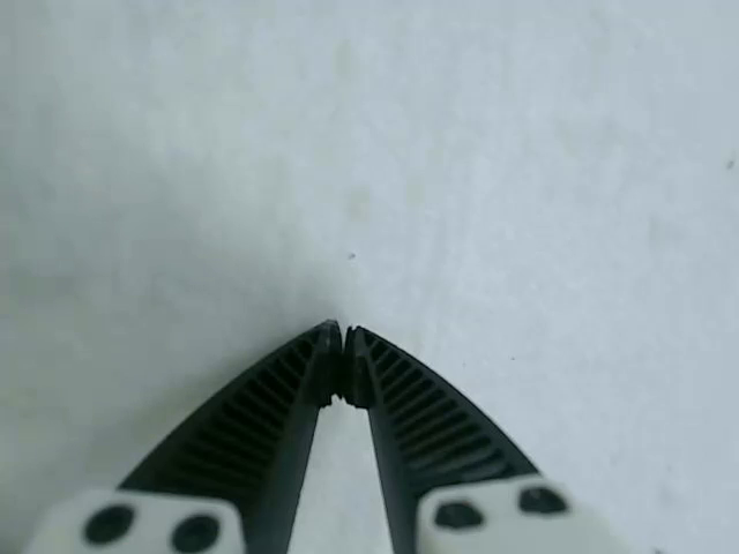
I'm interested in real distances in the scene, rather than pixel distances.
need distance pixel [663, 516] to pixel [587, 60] Measured in 3D, the distance from pixel [663, 516] to pixel [587, 60] is 17.4cm.
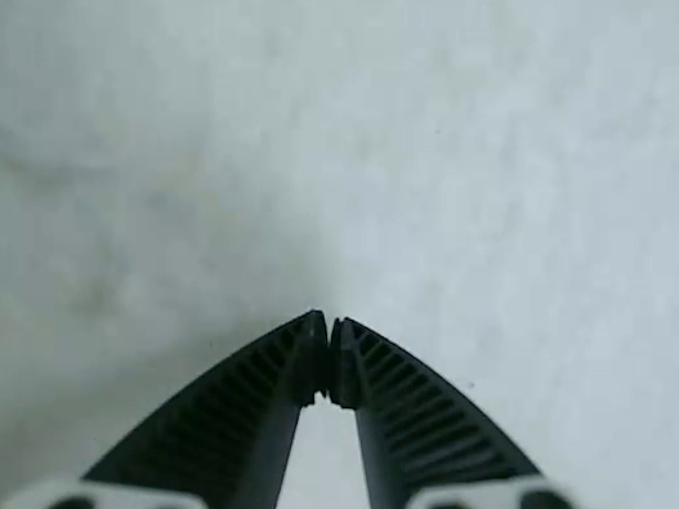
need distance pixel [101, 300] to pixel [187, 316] Measured in 3D, the distance from pixel [101, 300] to pixel [187, 316] is 1.9cm.
